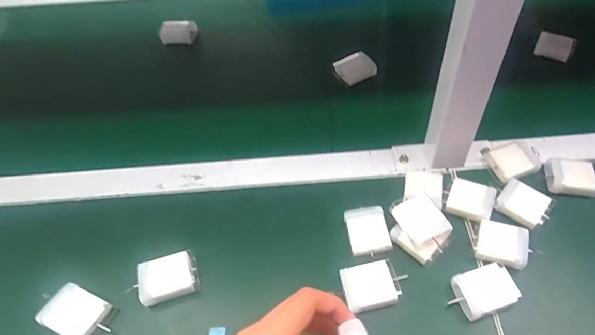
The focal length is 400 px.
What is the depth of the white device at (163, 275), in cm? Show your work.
Edge pixels: (135, 286), (197, 268)
Physical size ~ 6.2 cm
Apparent size = sqrt((197 - 135)**2 + (286 - 268)**2) = 65 px
Depth = focal length * physical size / apparent size = 400 * 6.2 / 65 = 38.2 cm
